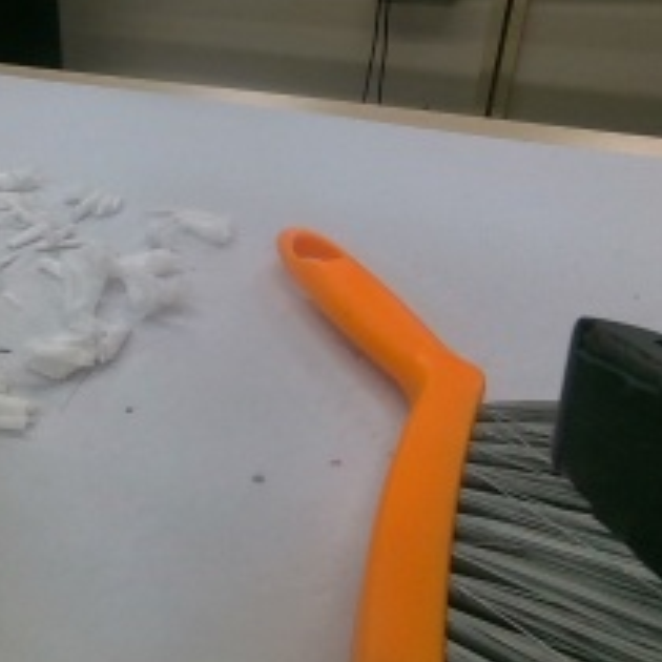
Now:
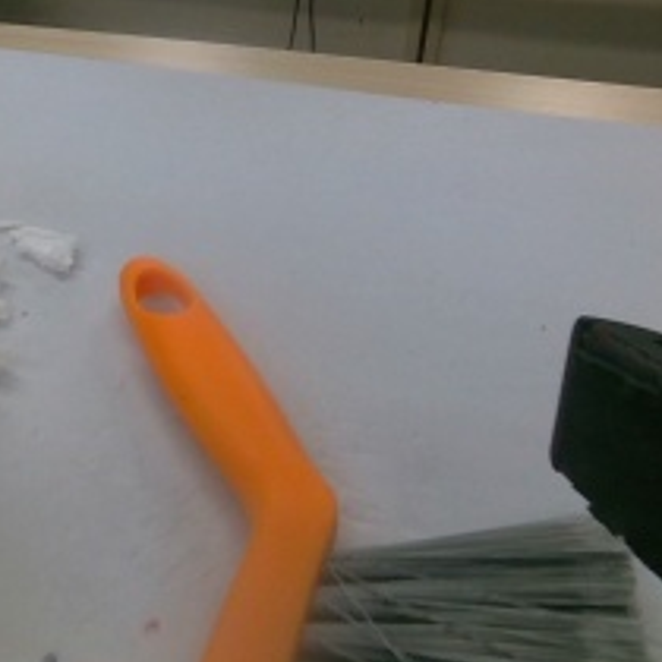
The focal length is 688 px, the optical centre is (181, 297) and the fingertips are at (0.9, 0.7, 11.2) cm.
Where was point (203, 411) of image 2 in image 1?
[363, 325]
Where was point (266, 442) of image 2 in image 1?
[421, 341]
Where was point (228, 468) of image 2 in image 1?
[389, 362]
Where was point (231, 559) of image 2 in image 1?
[396, 425]
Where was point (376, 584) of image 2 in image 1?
[524, 423]
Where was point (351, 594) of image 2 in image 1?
[505, 429]
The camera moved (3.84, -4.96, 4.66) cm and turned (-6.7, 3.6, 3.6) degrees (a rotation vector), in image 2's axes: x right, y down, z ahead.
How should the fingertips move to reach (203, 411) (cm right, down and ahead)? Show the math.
In image 1: (363, 325)
Lens distortion: small
Without the rotation = (363, 325) rotated by (6.7, -3.6, -3.6) degrees = (317, 235)
Shift in y = 235 - 411 = -176 px
Pixels from centre = 235 - 297 = -62 px
Depth = (focal length * move down - pixels from centre * move ahead) / shift = (688 * (-4.96) - (-62) * 4.66) / (-176) = (-3412.48 - (-288.92)) / (-176) = -3123.56 / (-176) = 17.7 cm
Right of the camera = (x - centre x) * depth / focal length = (203 - 181) * 17.7 / 688 = 0.6 cm
Down from the camera = (y - centre y) * depth / focal length = (411 - 297) * 17.7 / 688 = 2.9 cm
Offset = (right, down, depth) - fingertips = (0.6, 2.9, 17.7) - (0.9, 0.7, 11.2) = (-0.3, 2.2, 6.5) cm
If I closed now, would that point be between the fingertips? no
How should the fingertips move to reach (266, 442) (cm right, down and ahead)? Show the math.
In image 1: (421, 341)
Lens distortion: small
Without the rotation = (421, 341) rotated by (6.7, -3.6, -3.6) degrees = (373, 247)
Shift in y = 247 - 442 = -195 px
Pixels from centre = 247 - 297 = -50 px
Depth = (focal length * move down - pixels from centre * move ahead) / shift = (688 * (-4.96) - (-50) * 4.66) / (-195) = (-3412.48 - (-233)) / (-195) = -3179.48 / (-195) = 16.3 cm
Right of the camera = (x - centre x) * depth / focal length = (266 - 181) * 16.3 / 688 = 2.0 cm
Down from the camera = (y - centre y) * depth / focal length = (442 - 297) * 16.3 / 688 = 3.4 cm
Offset = (right, down, depth) - fingertips = (2.0, 3.4, 16.3) - (0.9, 0.7, 11.2) = (1.1, 2.7, 5.1) cm
If I closed now, would that point be between the fingertips? no
